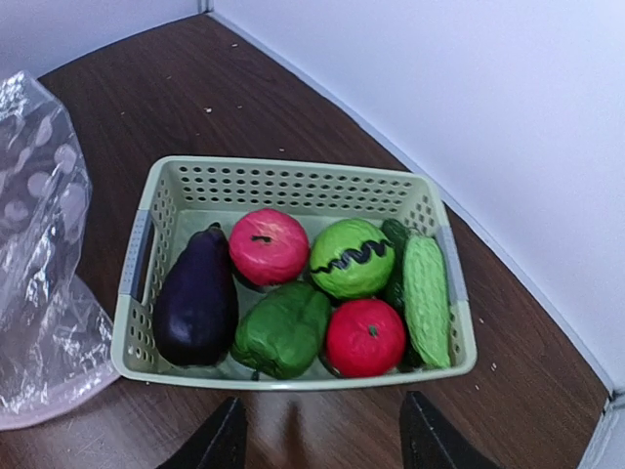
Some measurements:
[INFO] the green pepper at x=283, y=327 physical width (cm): 6.7
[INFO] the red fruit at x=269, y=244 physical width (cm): 7.1
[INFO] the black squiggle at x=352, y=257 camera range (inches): 11.1
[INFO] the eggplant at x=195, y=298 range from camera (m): 0.249
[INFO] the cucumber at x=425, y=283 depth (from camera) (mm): 281
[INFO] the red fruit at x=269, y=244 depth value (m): 0.290
